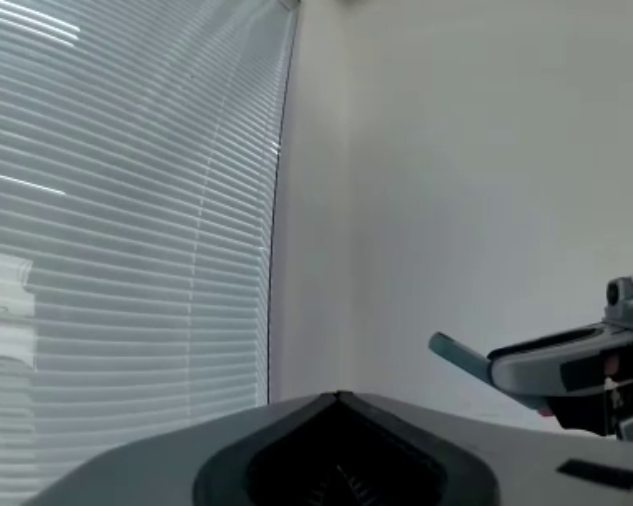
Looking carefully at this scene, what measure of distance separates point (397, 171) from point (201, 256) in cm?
56.9

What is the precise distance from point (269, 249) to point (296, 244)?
0.071 m

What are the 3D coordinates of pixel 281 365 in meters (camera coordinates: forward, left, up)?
(0.479, 0.073, -0.230)

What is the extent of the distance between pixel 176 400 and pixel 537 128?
0.962 metres

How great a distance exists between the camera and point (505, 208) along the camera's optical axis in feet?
1.617

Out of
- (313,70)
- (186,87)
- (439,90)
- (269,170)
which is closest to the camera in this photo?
(186,87)

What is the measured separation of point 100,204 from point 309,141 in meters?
0.537

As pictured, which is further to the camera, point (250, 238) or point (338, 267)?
point (338, 267)

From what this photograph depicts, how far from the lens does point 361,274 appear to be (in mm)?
701

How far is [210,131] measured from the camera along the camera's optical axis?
472mm

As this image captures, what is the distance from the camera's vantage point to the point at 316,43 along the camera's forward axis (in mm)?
832

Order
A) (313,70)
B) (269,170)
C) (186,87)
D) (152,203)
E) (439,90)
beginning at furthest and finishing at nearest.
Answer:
(313,70), (439,90), (269,170), (186,87), (152,203)

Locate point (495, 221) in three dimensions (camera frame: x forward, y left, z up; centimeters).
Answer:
(50.2, -41.2, 8.0)

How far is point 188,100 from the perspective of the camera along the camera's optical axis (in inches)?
17.27

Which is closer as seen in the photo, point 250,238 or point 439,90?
point 250,238

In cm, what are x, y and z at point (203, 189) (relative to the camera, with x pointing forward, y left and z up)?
(44.8, 21.1, 12.0)

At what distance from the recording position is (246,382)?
443mm

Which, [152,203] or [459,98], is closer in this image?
[152,203]

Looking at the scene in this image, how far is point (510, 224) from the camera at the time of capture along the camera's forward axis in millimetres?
479

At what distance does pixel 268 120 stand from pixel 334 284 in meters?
0.456

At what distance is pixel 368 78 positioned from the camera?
2.807 ft

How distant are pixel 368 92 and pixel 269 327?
0.873 meters

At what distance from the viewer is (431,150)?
2.107 ft
